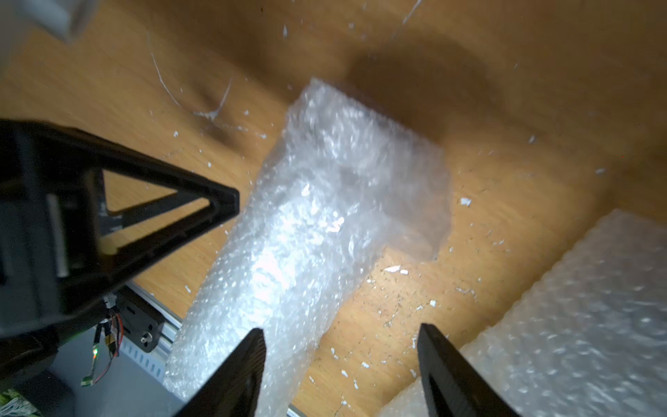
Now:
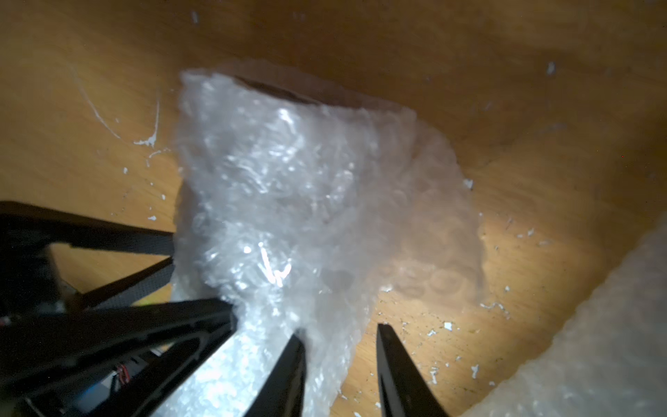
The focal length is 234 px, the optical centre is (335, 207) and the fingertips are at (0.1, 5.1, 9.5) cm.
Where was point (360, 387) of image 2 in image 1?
[352, 348]
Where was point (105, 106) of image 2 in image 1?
[172, 75]
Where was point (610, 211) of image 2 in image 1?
[550, 235]
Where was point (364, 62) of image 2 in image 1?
[413, 102]
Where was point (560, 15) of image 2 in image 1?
[542, 108]
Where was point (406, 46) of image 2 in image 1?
[446, 100]
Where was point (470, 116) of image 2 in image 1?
[477, 157]
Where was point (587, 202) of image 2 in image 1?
[538, 227]
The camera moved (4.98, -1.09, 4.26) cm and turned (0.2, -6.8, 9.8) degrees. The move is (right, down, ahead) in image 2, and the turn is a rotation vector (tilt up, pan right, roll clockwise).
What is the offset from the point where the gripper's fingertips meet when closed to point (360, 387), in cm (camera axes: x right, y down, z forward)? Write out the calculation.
In image 1: (352, 348)
Lens distortion: small
With the camera's turn undone = (352, 348) rotated by (-0.2, 6.8, -9.8) degrees = (405, 345)
Disparity in x = 405 − 360 = 45 px
Pixels from centre = 405 − 335 = 70 px
Depth = (focal length × move right − pixels from centre × move ahead) / disparity = (234 × 4.98 − 70 × 4.26) / 45 = (1165.32 − 298.2) / 45 = 867.12 / 45 = 19.3 cm
Right of the camera ≈ 2.1 cm
Down from the camera ≈ 13.9 cm
From the fingertips = (right, down, depth) − fingertips = (2.1, 13.9, 19.3) − (0.1, 5.1, 9.5) = (2.0, 8.8, 9.8) cm
Between the fingers? no
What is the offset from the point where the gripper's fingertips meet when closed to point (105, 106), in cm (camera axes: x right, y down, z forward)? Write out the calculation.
In image 1: (172, 75)
Lens distortion: small
With the camera's turn undone = (172, 75) rotated by (-0.2, 6.8, -9.8) degrees = (193, 111)
Disparity in x = 193 − 105 = 88 px
Pixels from centre = 193 − 335 = -142 px
Depth = (focal length × move right − pixels from centre × move ahead) / disparity = (234 × 4.98 − (-142) × 4.26) / 88 = (1165.32 − (-604.92)) / 88 = 1770.24 / 88 = 20.1 cm
Right of the camera ≈ -19.9 cm
Down from the camera ≈ -8.1 cm
From the fingertips = (right, down, depth) − fingertips = (-19.9, -8.1, 20.1) − (0.1, 5.1, 9.5) = (-20.0, -13.2, 10.6) cm
Between the fingers? no
